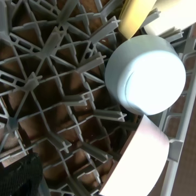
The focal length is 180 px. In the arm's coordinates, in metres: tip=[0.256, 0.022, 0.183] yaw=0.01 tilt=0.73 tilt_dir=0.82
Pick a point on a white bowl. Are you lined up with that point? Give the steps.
White bowl: at (141, 160)
Where the gripper would land if lowered vertically: (49, 126)
Error right in the picture ≈ 0.077 m
Error up in the picture ≈ -0.030 m
Picture right, in the arm's axes = (cos(yaw), sin(yaw)) = (cos(0.01), sin(0.01)) = (1.000, 0.010)
Picture up, in the arm's axes = (-sin(yaw), cos(yaw)) = (-0.010, 1.000)
Move = error right × picture right + error up × picture up = 0.077 × (1.000, 0.010) + (-0.030) × (-0.010, 1.000) = (0.077, -0.029) m
Goal = tip + move = (0.256, 0.022) + (0.077, -0.029) = (0.333, -0.007) m
Distance to move = √(0.077² + (-0.029)²) = 0.082 m
Lined up (within 0.02 m)? 0.082 ≥ 0.02, so no
